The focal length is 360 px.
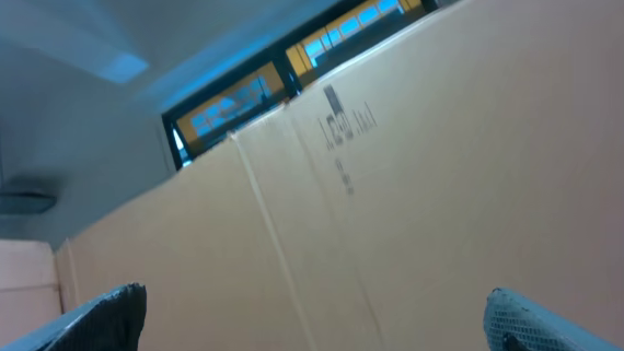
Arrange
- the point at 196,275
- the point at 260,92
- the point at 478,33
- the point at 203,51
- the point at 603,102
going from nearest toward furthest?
the point at 603,102
the point at 478,33
the point at 196,275
the point at 203,51
the point at 260,92

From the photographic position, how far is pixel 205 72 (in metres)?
2.940

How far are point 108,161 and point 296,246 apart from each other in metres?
3.031

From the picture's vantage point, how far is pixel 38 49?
2.243m

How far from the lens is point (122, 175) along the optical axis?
310.4 cm

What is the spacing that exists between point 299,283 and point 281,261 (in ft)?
0.189

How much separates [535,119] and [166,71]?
2.772 m

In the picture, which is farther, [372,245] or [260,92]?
[260,92]

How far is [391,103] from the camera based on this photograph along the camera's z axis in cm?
68.9

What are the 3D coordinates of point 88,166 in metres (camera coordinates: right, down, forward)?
(-2.042, -0.080, 3.241)

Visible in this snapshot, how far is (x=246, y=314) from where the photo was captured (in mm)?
752

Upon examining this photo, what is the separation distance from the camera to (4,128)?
2755 mm

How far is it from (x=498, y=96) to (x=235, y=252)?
60.6cm

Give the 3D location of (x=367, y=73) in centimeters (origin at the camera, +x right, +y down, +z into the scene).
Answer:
(11.2, -20.6, 71.6)

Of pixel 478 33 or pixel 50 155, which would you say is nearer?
pixel 478 33

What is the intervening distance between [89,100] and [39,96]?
0.309m

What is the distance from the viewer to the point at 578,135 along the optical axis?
22.24 inches

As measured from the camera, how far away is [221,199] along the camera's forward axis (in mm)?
815

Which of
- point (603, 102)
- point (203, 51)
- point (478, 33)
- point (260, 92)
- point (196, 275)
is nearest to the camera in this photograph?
point (603, 102)

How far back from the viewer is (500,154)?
604mm

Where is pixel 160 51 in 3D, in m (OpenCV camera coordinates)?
(-1.122, -0.916, 2.624)

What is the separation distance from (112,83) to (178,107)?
0.557 metres
